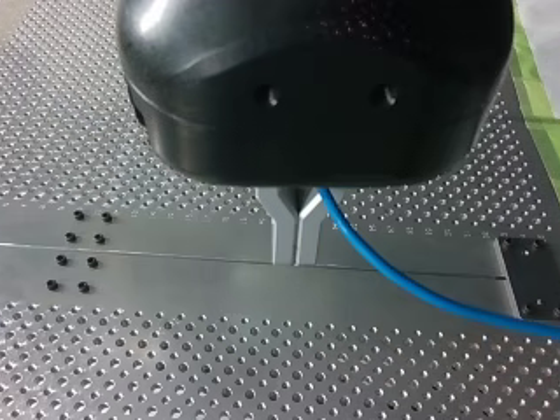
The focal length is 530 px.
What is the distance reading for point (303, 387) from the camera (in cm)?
45.2

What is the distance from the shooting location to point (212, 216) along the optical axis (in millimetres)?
576

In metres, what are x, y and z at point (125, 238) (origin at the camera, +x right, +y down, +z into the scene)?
(-0.162, 0.030, 0.548)

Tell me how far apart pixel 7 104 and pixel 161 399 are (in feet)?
1.522

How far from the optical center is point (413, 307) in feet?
1.686

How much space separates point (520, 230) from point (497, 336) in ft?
0.472

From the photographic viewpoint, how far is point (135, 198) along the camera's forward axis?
58.7 cm

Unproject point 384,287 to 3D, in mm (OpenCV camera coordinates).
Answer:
(102, 77, 527)

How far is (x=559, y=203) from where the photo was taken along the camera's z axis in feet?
2.024

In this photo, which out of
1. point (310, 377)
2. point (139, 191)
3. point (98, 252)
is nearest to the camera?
point (310, 377)

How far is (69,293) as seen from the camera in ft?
1.643

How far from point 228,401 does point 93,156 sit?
34.5cm

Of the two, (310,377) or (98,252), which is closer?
(310,377)

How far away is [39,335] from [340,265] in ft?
0.963

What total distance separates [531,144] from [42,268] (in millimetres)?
591

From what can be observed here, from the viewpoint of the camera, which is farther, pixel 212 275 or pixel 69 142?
pixel 69 142

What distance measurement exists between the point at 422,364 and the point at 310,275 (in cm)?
13.2

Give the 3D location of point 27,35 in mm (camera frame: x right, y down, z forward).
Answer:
(-380, -262, 795)

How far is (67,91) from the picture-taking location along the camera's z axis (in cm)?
71.1

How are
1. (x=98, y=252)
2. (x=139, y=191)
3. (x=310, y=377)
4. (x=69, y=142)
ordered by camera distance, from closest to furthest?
(x=310, y=377), (x=98, y=252), (x=139, y=191), (x=69, y=142)

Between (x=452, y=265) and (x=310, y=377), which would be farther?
(x=452, y=265)

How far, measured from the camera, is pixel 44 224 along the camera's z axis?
0.555 metres

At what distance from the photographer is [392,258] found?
0.552 meters
